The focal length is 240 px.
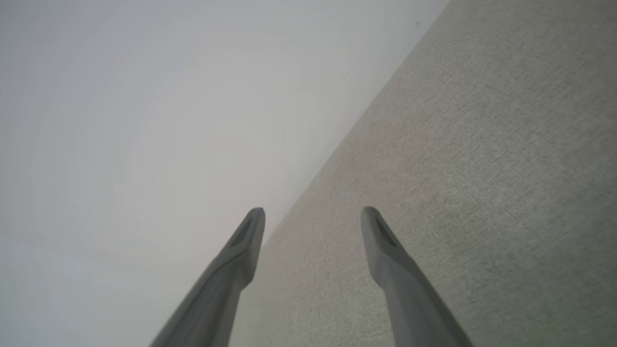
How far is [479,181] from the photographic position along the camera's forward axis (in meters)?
0.165

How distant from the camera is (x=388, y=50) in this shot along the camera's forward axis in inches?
19.57

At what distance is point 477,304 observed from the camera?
0.460 ft

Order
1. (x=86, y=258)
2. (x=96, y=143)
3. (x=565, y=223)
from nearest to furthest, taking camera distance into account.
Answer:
1. (x=565, y=223)
2. (x=96, y=143)
3. (x=86, y=258)

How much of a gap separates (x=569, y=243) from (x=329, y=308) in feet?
0.695

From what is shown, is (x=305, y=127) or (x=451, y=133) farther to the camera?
(x=305, y=127)

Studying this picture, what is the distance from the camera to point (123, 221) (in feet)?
2.380

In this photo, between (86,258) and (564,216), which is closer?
(564,216)

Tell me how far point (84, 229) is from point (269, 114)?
721 mm

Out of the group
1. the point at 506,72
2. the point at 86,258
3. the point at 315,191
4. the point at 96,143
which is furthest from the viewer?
the point at 86,258

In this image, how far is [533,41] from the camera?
167 mm

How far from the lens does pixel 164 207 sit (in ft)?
2.251

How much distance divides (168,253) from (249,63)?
0.677 meters

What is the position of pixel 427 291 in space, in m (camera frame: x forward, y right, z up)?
(0.069, 0.035, -0.035)

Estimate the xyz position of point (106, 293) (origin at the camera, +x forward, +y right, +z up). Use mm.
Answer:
(794, -707, -426)

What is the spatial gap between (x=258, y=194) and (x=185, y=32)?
0.446 m

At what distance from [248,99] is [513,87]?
0.504 meters

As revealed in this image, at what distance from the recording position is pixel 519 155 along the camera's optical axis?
5.82 inches

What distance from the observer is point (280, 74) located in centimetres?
53.0

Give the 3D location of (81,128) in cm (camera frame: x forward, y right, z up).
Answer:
(57.3, -57.0, 10.9)

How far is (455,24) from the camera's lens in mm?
263

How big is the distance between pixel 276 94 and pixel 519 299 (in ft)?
1.753
